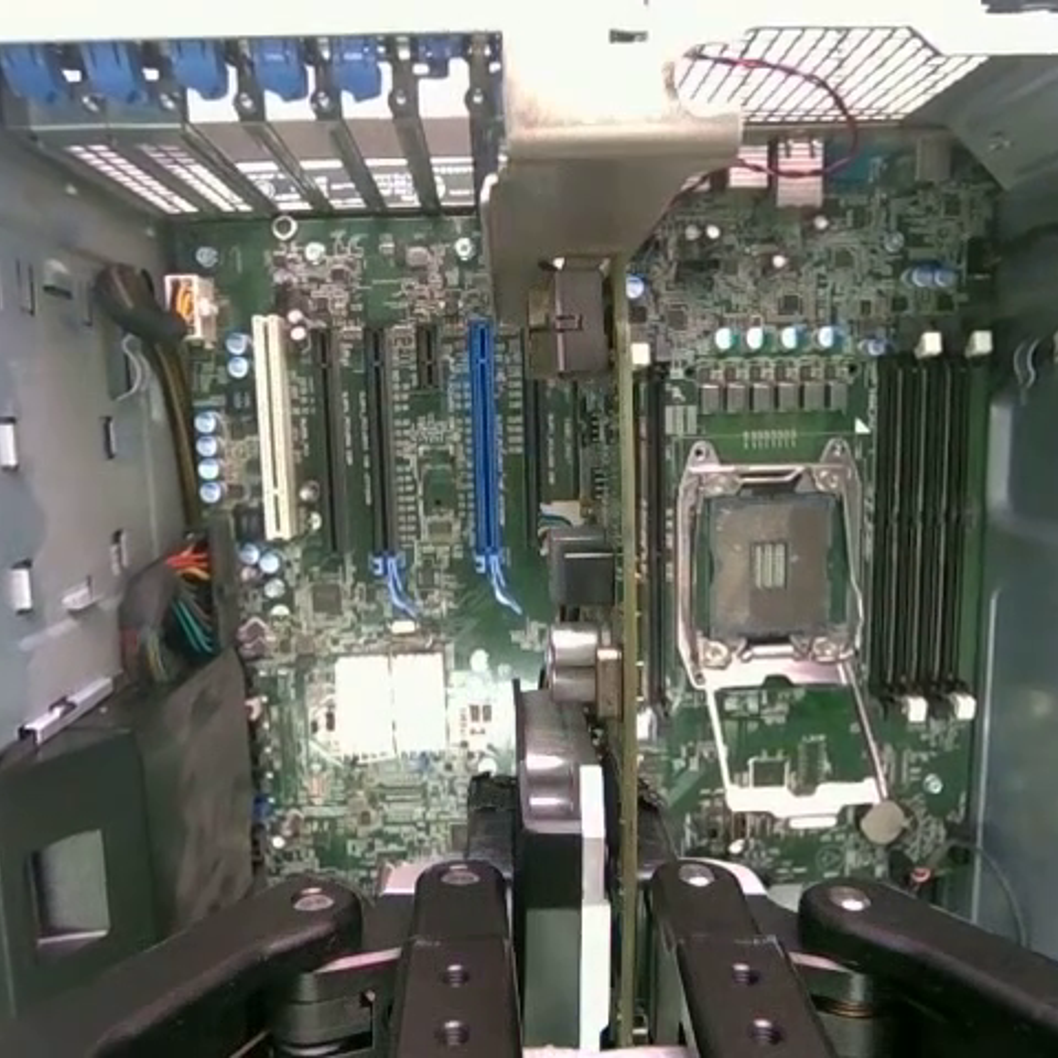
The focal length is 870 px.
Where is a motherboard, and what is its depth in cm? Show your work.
Pixel: (391, 463)
Edge pixels: (241, 573), (978, 506)
Size in the image = sqrt((978 - 241)^2 + (573 - 506)^2) = 740 px
Actual size ≈ 30.1 cm
Distance = focal length * actual size / size in the image = 870 * 30.1 / 740 = 35.4 cm
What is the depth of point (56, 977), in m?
0.226
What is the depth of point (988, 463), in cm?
35.4
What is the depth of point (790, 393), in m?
0.344
